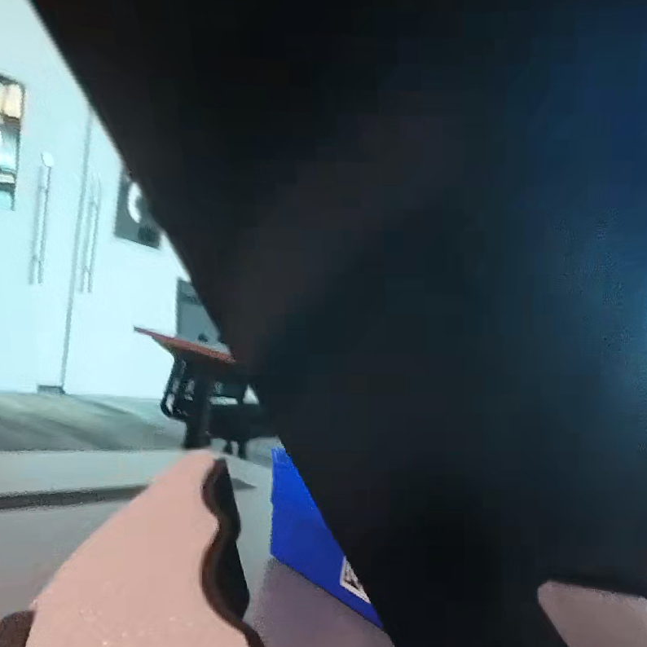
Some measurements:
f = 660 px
Which one is farther, camera-wise: the spot at pixel 349,458 or the spot at pixel 2,544? Answer in a sentence. Of the pair the spot at pixel 349,458 and the spot at pixel 2,544, the one farther out is the spot at pixel 2,544.
how far away is the spot at pixel 107,109 from the spot at pixel 2,544
(in m) Answer in a sentence. A straight line from the spot at pixel 2,544 to the spot at pixel 107,109 would be 0.542 meters long.
Which is nearer to us in this shot, the spot at pixel 297,69 or the spot at pixel 27,276? Answer in a sentence. Looking at the spot at pixel 297,69 and the spot at pixel 27,276, what sits nearer the lens is the spot at pixel 297,69.
what depth is the spot at pixel 389,155 at
(in m) Answer in a sentence. The spot at pixel 389,155 appears at a camera distance of 0.090 meters.
